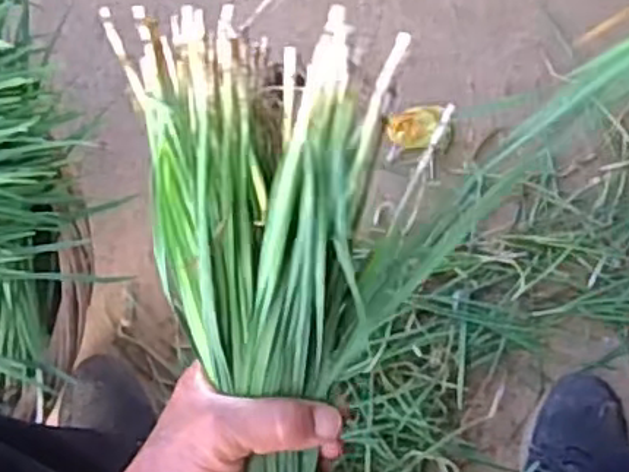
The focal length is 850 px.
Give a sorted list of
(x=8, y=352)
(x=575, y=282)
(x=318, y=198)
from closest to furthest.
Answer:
1. (x=318, y=198)
2. (x=8, y=352)
3. (x=575, y=282)

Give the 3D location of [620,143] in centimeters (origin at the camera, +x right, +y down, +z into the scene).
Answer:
(33.2, -9.8, 95.2)

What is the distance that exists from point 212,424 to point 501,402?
0.514 metres

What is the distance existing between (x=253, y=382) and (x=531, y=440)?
1.586 ft

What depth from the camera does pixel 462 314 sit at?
2.802 feet

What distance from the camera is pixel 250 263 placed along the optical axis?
39.6 cm

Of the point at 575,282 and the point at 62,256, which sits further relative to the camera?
the point at 575,282

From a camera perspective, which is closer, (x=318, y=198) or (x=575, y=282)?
(x=318, y=198)

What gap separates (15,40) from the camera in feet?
2.262

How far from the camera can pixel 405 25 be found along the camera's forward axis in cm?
99.2

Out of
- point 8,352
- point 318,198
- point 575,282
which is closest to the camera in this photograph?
point 318,198

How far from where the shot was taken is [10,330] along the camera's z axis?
0.648 meters

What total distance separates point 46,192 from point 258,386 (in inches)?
13.62

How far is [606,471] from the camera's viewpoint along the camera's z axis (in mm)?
664

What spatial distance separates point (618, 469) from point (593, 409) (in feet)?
0.513

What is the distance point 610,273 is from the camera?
89.4 centimetres

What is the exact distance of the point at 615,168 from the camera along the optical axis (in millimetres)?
938

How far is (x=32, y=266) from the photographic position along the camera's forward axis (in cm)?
66.1

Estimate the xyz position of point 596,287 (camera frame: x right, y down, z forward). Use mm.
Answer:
(289, 54, 889)

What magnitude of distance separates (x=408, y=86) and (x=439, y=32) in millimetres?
78

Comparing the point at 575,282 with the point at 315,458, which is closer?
the point at 315,458

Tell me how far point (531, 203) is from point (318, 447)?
578mm

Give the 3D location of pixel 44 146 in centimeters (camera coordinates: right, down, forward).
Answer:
(-21.2, -6.9, 66.2)
